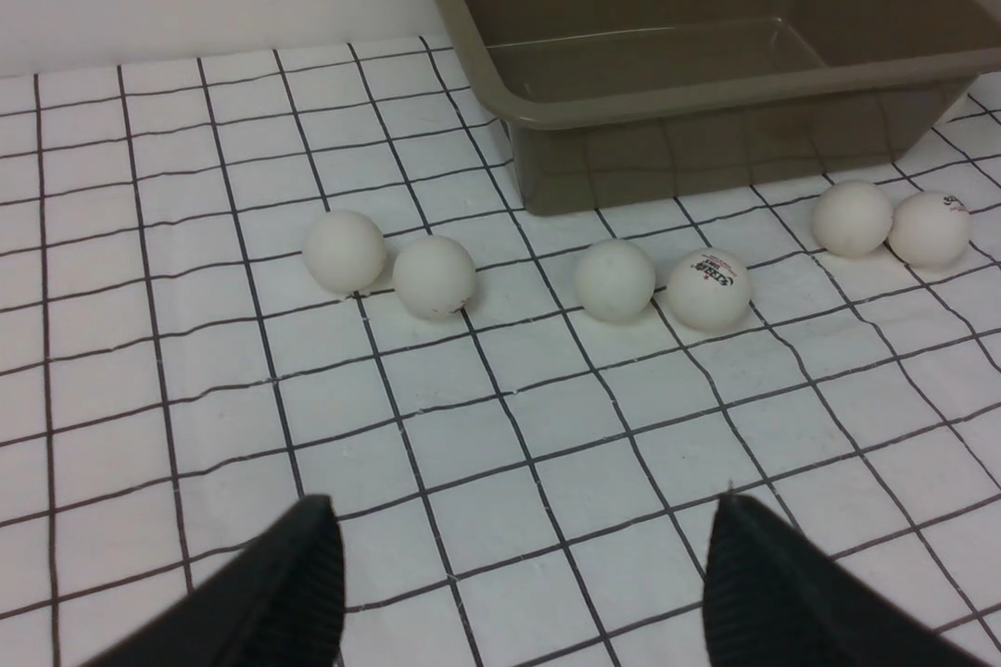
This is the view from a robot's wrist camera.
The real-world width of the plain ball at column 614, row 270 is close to 4.0 cm.
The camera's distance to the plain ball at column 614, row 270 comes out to 40.3 cm.
